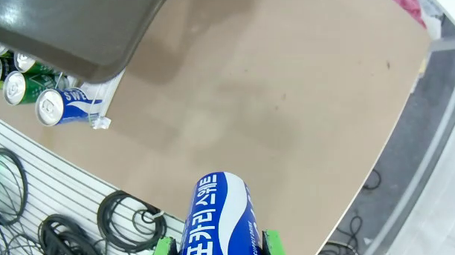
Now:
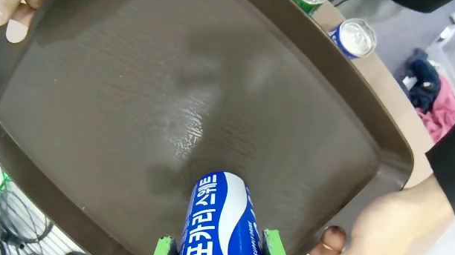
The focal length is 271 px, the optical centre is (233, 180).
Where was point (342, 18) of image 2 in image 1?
out of view
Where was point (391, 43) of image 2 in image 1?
out of view
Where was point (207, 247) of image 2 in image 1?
moved
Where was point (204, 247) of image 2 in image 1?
moved
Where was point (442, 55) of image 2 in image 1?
out of view
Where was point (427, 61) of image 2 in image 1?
out of view
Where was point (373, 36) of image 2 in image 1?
out of view
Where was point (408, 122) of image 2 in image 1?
out of view
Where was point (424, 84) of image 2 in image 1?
out of view
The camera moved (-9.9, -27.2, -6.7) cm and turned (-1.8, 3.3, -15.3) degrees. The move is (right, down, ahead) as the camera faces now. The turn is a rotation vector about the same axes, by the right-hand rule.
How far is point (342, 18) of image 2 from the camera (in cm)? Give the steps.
Same point in image 1: out of view, so can't triangulate
Estimated depth ≈ 37.7 cm
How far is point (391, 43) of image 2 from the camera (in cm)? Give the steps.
Same point in image 1: out of view, so can't triangulate
Estimated depth ≈ 110.5 cm
